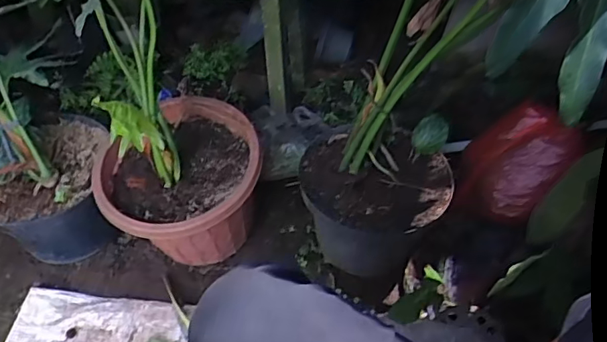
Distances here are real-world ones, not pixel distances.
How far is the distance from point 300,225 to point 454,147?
391 millimetres

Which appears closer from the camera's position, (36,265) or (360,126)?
(360,126)

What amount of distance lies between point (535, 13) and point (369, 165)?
52.8cm

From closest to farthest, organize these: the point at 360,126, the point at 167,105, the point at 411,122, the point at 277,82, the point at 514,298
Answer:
1. the point at 514,298
2. the point at 360,126
3. the point at 167,105
4. the point at 277,82
5. the point at 411,122

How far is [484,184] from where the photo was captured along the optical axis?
104.3cm

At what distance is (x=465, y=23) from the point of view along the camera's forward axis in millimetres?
715

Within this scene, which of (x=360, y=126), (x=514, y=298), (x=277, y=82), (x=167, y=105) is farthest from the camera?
(x=277, y=82)

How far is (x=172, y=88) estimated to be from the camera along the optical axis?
1303 millimetres

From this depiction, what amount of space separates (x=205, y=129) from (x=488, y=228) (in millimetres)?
587

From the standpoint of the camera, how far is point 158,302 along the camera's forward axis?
99.0 cm

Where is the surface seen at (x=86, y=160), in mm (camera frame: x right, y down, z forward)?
(-406, -19, 986)

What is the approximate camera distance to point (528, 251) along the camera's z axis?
895 mm

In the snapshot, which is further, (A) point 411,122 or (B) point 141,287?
(A) point 411,122

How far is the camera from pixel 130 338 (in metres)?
0.933

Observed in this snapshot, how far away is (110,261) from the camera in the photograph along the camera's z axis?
1.057m

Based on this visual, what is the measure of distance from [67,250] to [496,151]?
865 mm

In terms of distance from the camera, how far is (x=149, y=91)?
0.825m

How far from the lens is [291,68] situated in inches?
53.38

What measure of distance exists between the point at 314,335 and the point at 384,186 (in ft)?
1.814

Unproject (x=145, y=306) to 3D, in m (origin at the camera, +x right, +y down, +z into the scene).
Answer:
(-0.295, 0.253, 0.981)

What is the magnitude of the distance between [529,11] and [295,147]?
655 mm

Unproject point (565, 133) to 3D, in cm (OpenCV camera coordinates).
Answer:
(47.8, -6.9, 96.2)
